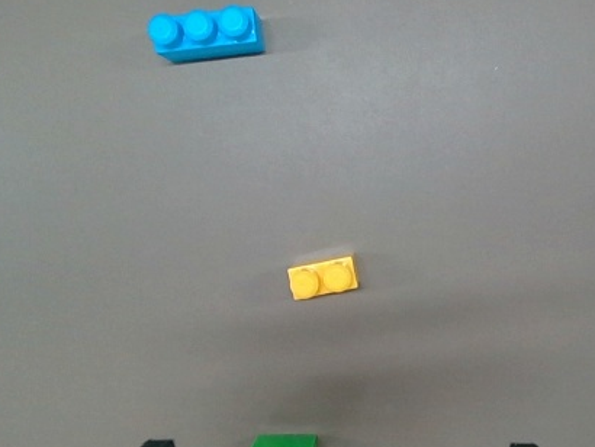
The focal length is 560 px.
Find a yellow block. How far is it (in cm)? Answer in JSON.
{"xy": [333, 276], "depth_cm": 53.4}
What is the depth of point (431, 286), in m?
0.577
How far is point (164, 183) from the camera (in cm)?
56.3
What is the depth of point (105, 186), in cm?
56.3
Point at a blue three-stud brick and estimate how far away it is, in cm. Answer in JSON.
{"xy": [228, 32], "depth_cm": 50.4}
